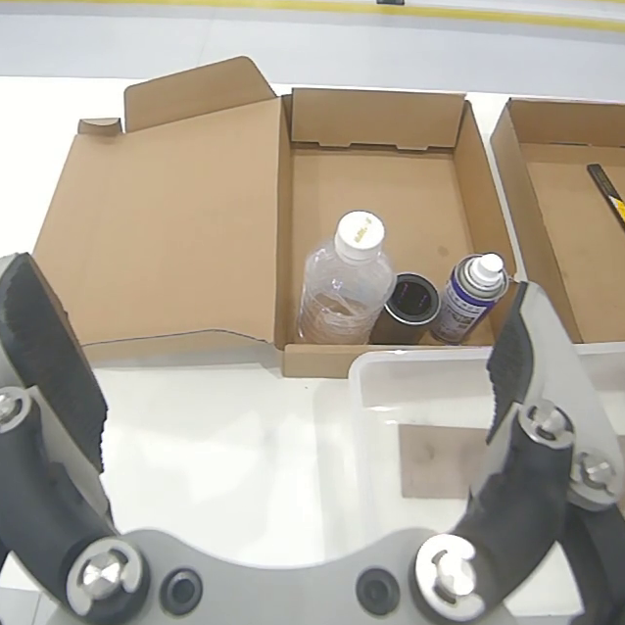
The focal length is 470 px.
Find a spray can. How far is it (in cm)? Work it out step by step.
Pixel: (478, 281)
Opposite edges: (448, 280), (487, 313)
Apparent span = √((487 − 448)² + (313 − 280)²) = 51 px
Actual span ≈ 4.0 cm
Depth = focal length × actual span / apparent span = 470 × 4.0 / 51 = 36.9 cm
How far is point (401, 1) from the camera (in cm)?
224.1
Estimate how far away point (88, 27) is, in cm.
219.9
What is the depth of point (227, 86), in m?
0.542
